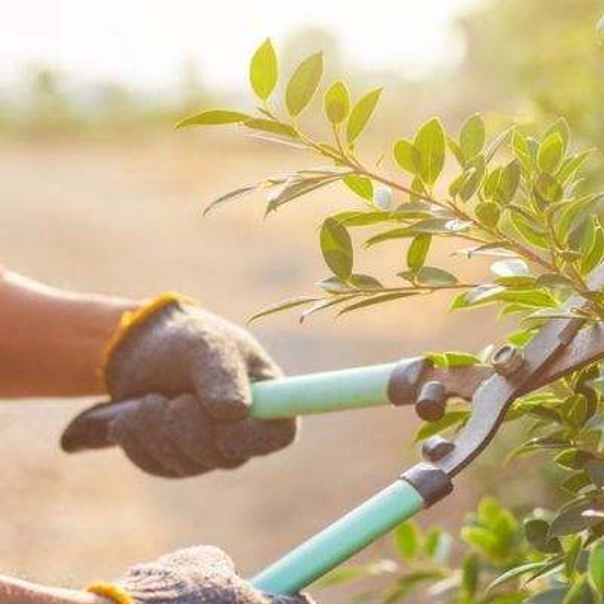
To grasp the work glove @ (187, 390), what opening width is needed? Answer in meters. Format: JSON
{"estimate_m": 0.12}
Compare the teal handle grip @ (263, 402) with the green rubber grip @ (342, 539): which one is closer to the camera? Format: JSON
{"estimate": "green rubber grip"}
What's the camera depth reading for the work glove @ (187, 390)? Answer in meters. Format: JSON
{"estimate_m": 1.47}
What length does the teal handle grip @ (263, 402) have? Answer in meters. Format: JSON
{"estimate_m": 0.22}
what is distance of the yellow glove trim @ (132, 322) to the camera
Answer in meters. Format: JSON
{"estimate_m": 1.51}
